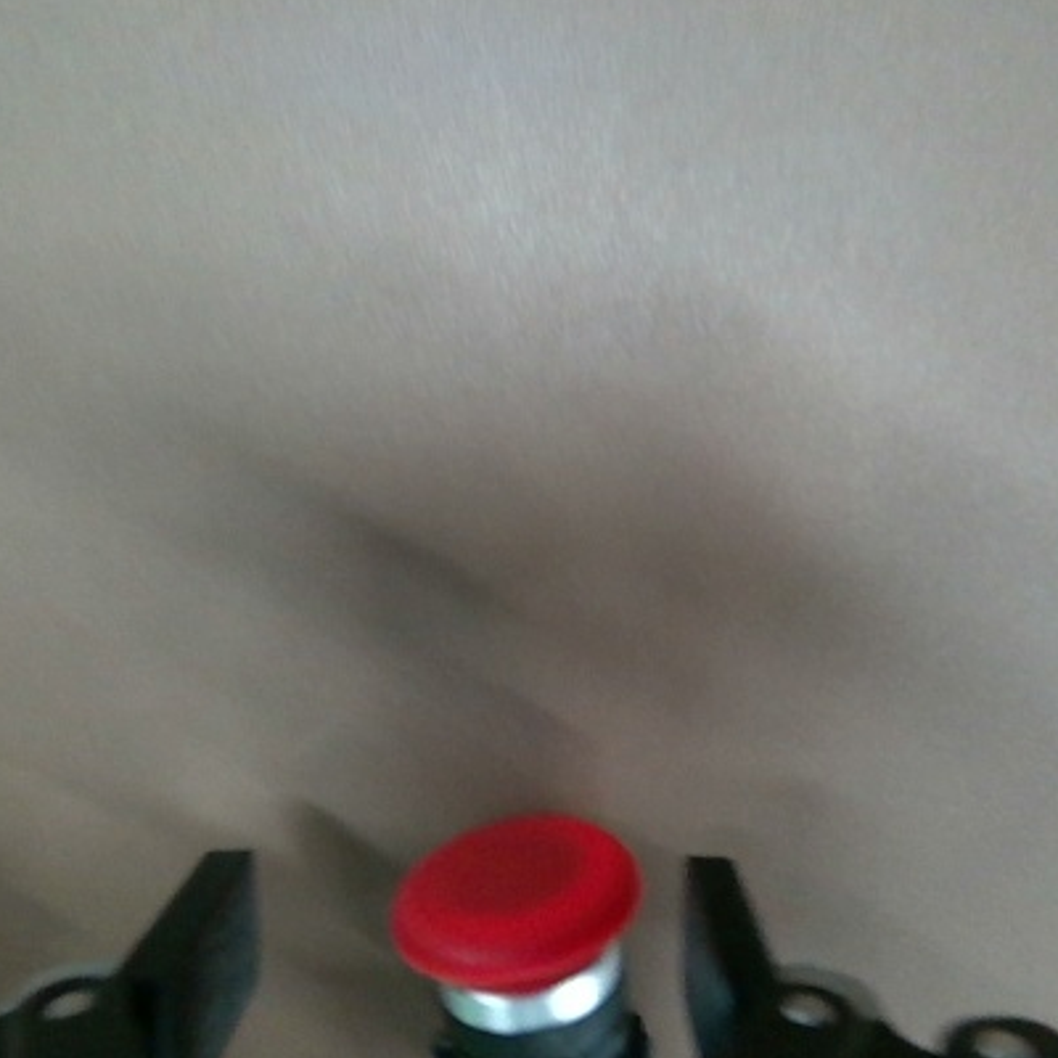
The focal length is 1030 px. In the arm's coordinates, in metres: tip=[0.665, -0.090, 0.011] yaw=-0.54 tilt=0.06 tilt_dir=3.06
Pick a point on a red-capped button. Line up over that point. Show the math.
Red-capped button: at (517, 905)
Where the gripper would land: (476, 905)
Gap right in the image ≈ 0.007 m
Gap up in the image ≈ 0.005 m
Image right, in the arm's axes = (cos(yaw), sin(yaw)) = (cos(-0.54), sin(-0.54)) = (0.858, -0.514)
Image up, in the arm's axes = (-sin(yaw), cos(yaw)) = (0.514, 0.858)
Move = gap right · image right + gap up · image up = 0.007 · (0.858, -0.514) + 0.005 · (0.514, 0.858) = (0.009, 0.001) m
Goal = tip + move = (0.665, -0.090) + (0.009, 0.001) = (0.674, -0.089) m
Length of the move = √(0.009² + 0.001²) = 0.009 m
Lined up to begin with (within 0.02 m)? 0.009 < 0.02, so yes
